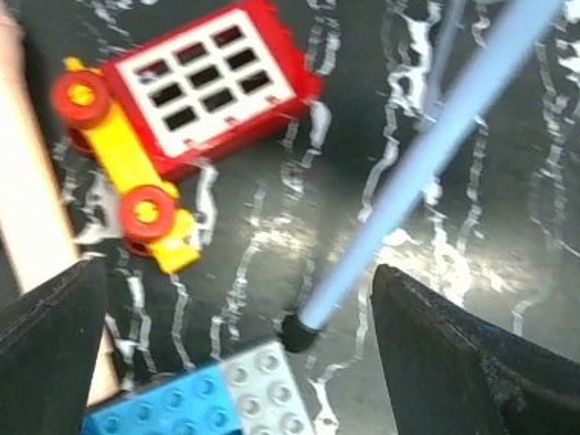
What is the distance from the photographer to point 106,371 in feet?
0.981

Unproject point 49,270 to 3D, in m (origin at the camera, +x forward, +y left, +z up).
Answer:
(0.296, 0.122, -0.027)

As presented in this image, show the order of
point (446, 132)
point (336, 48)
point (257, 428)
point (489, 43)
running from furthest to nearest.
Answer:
point (336, 48) > point (257, 428) > point (446, 132) > point (489, 43)

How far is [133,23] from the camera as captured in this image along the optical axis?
0.343 m

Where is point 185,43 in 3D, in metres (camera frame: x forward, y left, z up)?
(0.303, 0.054, 0.089)

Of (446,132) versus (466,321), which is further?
(446,132)

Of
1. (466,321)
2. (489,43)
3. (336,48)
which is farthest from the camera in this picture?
(336,48)

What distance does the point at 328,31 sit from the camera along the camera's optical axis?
0.352m

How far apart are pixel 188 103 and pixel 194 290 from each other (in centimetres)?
10.3

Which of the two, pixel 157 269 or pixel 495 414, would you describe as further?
pixel 157 269

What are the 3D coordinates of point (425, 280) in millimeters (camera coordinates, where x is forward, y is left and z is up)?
(340, -75, -35)

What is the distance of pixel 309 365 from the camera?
12.95 inches

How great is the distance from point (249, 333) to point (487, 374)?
0.252 meters

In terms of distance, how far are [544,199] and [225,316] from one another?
0.634 ft

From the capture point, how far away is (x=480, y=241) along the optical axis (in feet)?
1.133

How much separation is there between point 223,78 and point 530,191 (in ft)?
0.611

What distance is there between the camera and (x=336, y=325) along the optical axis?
333 mm

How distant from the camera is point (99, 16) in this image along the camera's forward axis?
341 millimetres

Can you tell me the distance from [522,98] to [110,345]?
0.899 feet

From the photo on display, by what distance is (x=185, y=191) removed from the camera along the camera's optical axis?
13.15 inches

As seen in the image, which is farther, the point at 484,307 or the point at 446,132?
the point at 484,307

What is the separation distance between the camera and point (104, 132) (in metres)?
0.287

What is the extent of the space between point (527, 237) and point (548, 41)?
0.118 m
